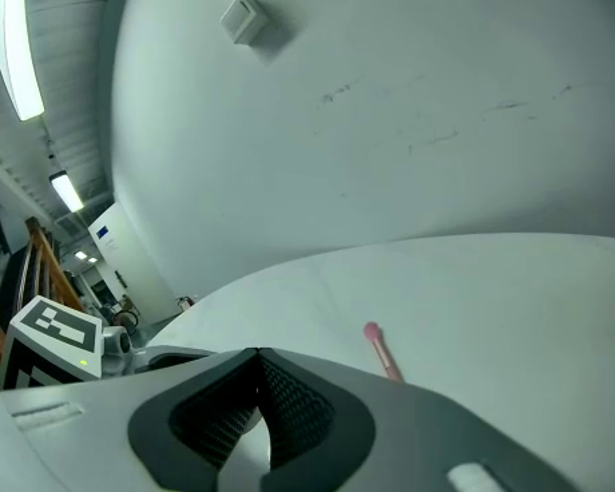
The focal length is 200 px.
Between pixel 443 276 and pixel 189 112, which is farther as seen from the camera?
pixel 189 112

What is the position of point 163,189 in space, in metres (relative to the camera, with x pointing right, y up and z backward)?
(-0.803, 0.338, -0.944)

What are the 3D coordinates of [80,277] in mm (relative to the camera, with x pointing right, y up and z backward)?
(-4753, -661, -2605)

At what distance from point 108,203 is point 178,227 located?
3.012m

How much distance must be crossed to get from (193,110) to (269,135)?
0.340 meters

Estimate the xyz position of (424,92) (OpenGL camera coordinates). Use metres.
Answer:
(0.198, 0.241, -0.272)

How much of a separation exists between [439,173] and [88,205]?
4005mm

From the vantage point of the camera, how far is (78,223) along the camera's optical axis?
218.8 centimetres

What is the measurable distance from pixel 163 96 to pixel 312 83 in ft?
2.162

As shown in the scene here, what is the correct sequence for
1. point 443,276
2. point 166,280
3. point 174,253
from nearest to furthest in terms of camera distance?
point 443,276 < point 174,253 < point 166,280

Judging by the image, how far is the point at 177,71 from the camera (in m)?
0.465

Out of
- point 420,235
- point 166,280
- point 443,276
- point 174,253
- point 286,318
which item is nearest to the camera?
point 443,276

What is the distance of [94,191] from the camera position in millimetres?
2037

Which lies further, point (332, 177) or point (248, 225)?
point (248, 225)

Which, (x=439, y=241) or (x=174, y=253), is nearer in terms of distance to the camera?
(x=439, y=241)

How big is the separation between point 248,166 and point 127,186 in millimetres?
1778

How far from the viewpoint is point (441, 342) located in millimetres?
184

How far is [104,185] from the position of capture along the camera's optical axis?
2.138 meters

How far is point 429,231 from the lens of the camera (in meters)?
0.379

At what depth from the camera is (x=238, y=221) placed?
696 millimetres

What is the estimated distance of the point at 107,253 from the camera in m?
2.188

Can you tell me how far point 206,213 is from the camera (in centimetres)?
80.0

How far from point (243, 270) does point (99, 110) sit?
2.100 meters
